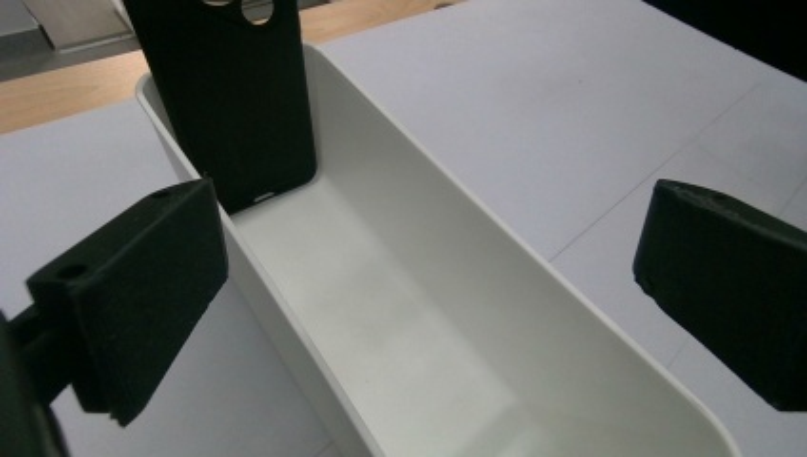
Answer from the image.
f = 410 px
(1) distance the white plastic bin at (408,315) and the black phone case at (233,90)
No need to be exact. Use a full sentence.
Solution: A straight line from the white plastic bin at (408,315) to the black phone case at (233,90) would be 16 centimeters long.
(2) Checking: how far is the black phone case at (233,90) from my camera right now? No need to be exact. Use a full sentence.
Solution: The black phone case at (233,90) has a depth from the camera of 22 centimeters.
